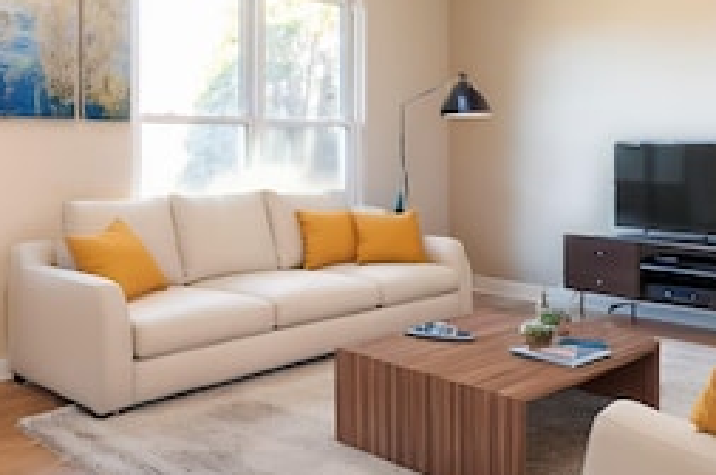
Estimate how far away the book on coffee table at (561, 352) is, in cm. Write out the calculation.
Endpoints: (511, 353), (612, 353)
True size: about 37.2 cm
Size in pixels = 612 - 511 = 101 px
Focal length: about 770 px
Depth = focal length * true size / size in pixels = 770 * 37.2 / 101 = 283.6 cm
